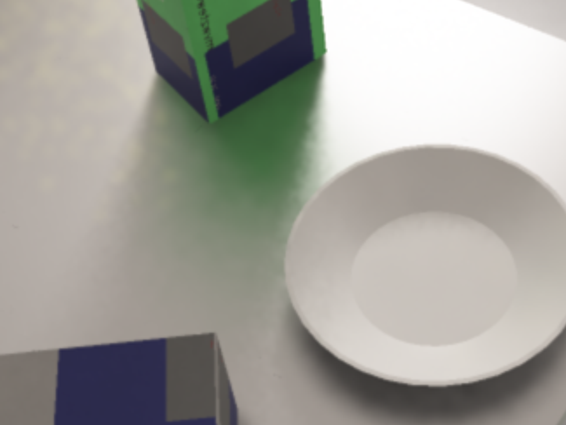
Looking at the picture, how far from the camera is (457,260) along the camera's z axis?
0.702 metres

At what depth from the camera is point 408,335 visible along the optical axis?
2.208 feet

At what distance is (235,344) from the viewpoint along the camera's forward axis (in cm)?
68.7

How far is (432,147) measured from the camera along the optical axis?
2.400 feet

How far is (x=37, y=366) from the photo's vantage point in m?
0.596

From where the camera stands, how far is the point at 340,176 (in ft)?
2.379

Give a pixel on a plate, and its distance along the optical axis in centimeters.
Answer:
(436, 265), 70.1 centimeters
